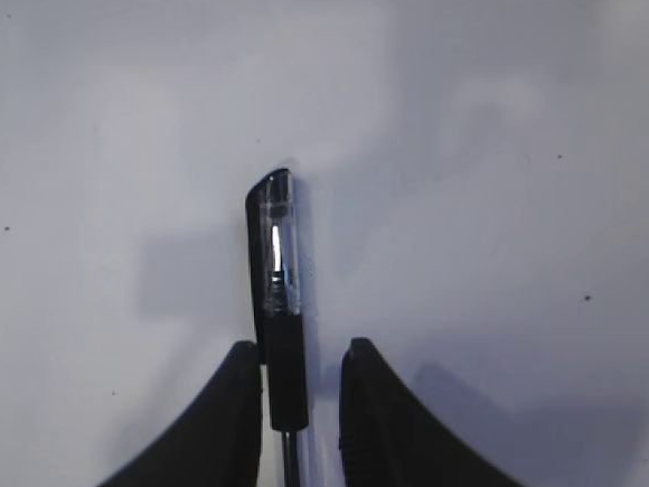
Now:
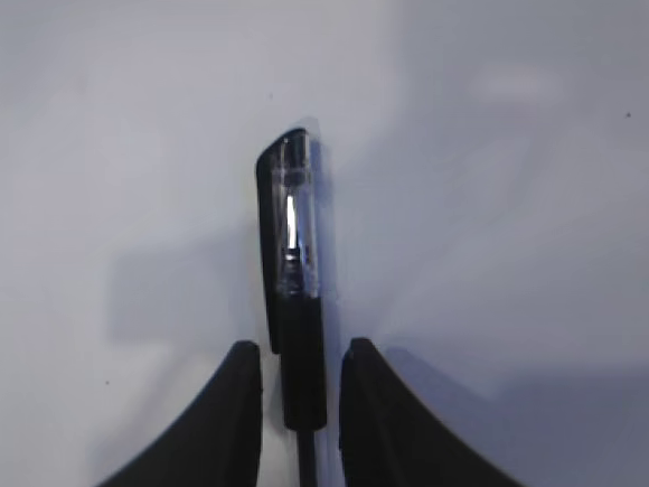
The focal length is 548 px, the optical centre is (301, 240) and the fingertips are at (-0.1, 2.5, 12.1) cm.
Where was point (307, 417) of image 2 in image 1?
[291, 419]
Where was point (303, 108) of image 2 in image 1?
[286, 148]
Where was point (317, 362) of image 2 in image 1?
[299, 370]
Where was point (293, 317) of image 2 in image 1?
[278, 331]
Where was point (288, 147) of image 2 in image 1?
[273, 184]
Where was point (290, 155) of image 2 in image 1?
[275, 191]
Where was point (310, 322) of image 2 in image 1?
[293, 336]
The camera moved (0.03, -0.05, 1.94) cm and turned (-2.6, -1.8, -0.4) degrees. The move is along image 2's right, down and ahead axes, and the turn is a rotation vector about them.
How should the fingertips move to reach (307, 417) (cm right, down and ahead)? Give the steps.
Match in image 1: (291, 419)
Lens distortion: small
Corrected for the turn = (291, 419) rotated by (2.6, 1.8, 0.4) degrees = (307, 392)
Parallax in y = 392 - 417 = -25 px
Pixels from centre = 392 - 240 = 152 px
Depth = (focal length * move down - pixels from centre * move ahead) / parallax = (548 * (-0.05) - 152 * 1.94) / (-25) = (-27.4 - 294.88) / (-25) = -322.28 / (-25) = 12.9 cm
Right of the camera = (x - centre x) * depth / focal length = (307 - 301) * 12.9 / 548 = 0.1 cm
Down from the camera = (y - centre y) * depth / focal length = (417 - 240) * 12.9 / 548 = 4.2 cm
Offset = (right, down, depth) - fingertips = (0.1, 4.2, 12.9) - (-0.1, 2.5, 12.1) = (0.2, 1.7, 0.8) cm
If I closed now, would that point be between the fingertips? maybe
